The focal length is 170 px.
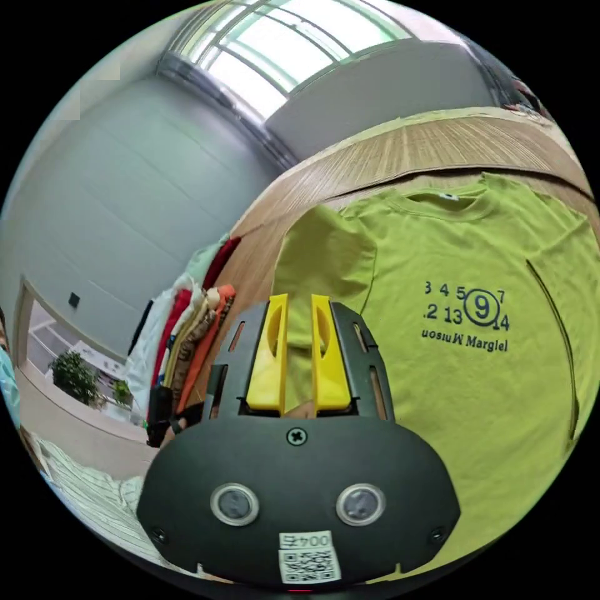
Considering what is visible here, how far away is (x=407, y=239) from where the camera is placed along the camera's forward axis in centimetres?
18.4

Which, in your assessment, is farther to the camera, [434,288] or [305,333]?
[305,333]

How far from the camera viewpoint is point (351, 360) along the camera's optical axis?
0.240ft

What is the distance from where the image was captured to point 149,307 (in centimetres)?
56.4

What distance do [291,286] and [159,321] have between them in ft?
1.204

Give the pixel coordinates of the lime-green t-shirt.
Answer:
(475,350)

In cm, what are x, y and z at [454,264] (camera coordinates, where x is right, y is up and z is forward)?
(15.6, 4.1, 13.4)

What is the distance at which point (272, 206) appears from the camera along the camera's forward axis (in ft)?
2.136

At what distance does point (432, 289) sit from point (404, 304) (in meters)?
0.031

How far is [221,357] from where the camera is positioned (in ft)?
0.246

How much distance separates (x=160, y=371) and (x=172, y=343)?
0.068 m

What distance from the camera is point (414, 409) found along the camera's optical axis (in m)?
0.103

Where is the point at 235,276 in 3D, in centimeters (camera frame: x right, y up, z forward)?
(-19.5, 8.3, 48.6)

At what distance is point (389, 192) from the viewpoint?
0.763ft

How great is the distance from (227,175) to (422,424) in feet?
6.588

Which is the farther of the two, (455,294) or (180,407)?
(180,407)

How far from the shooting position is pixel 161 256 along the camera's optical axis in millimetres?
1085

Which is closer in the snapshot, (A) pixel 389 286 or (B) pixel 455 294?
(B) pixel 455 294
